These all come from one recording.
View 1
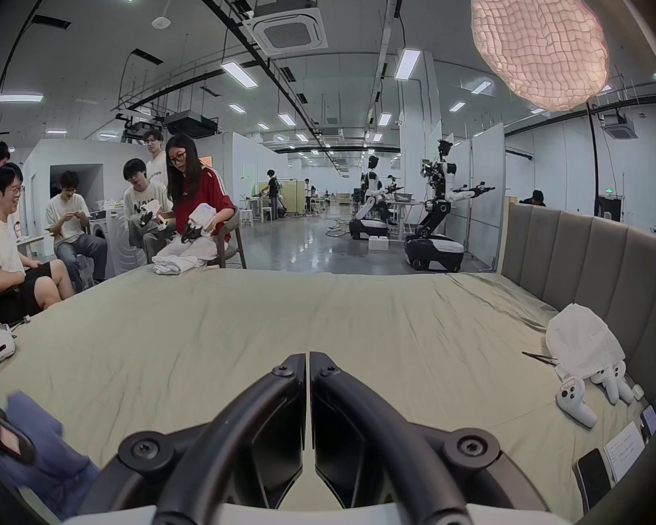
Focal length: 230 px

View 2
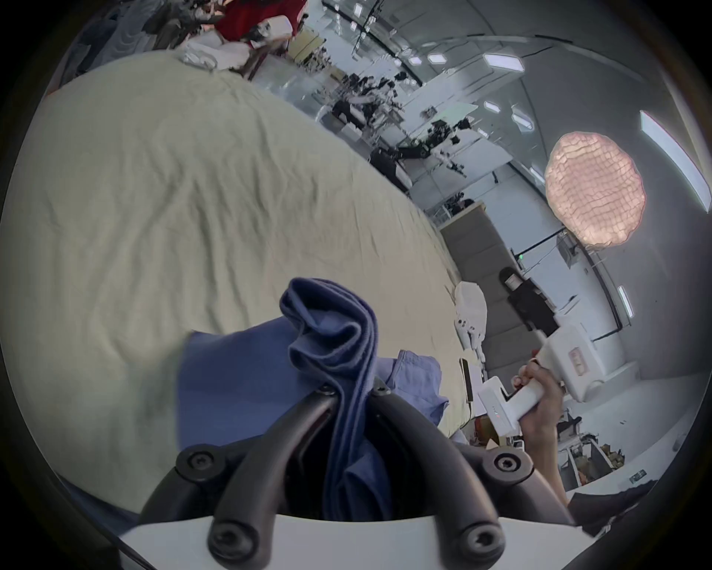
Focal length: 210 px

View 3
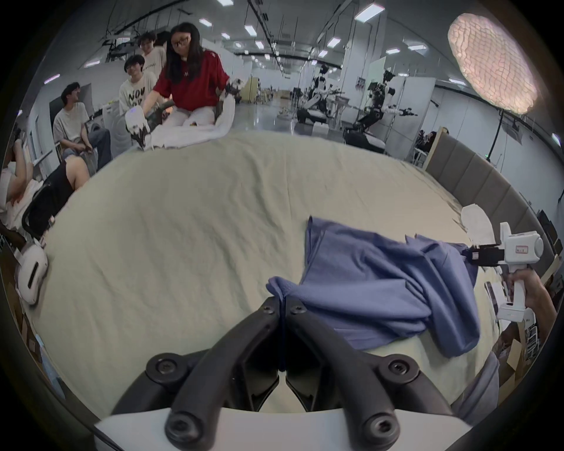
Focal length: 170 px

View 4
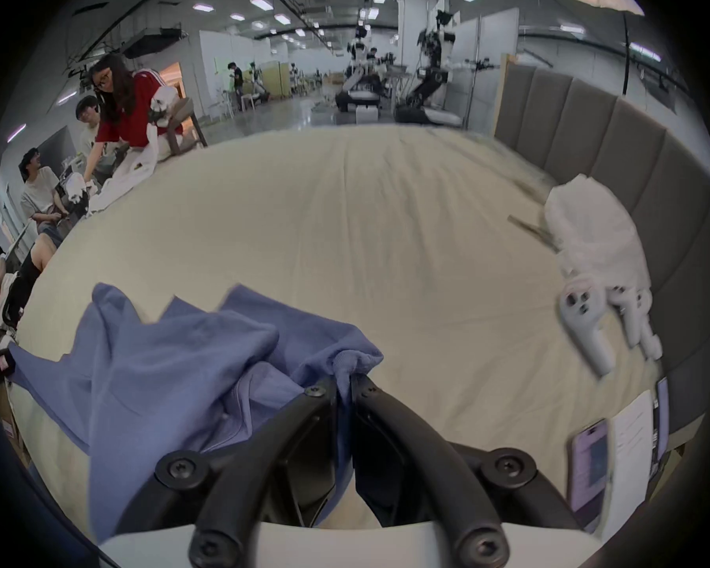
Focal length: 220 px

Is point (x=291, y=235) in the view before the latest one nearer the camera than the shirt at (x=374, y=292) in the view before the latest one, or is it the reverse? The shirt at (x=374, y=292) in the view before the latest one
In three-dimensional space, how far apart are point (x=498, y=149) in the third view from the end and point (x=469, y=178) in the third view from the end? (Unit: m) 0.74 metres
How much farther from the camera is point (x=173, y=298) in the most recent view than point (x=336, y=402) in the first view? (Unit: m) 0.14 metres
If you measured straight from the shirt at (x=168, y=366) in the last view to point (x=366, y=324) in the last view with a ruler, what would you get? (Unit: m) 0.20 metres
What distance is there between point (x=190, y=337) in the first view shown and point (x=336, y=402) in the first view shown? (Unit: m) 0.57 metres
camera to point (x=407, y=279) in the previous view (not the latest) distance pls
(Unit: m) 0.24 metres
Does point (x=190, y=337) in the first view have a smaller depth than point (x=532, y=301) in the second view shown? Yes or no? No
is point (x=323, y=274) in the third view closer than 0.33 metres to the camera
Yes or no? Yes
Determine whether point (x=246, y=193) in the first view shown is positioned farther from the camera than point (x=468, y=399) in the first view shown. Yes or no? Yes
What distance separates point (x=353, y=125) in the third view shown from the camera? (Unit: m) 2.23 metres
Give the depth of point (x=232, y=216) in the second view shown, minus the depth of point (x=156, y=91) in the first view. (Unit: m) -4.10 metres
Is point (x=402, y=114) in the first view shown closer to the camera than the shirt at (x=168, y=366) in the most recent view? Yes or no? No
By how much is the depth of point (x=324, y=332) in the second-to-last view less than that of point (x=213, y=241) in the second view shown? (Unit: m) 0.16 metres
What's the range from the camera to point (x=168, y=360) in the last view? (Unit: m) 0.16 metres
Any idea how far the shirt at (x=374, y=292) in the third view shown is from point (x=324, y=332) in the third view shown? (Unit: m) 0.20 metres
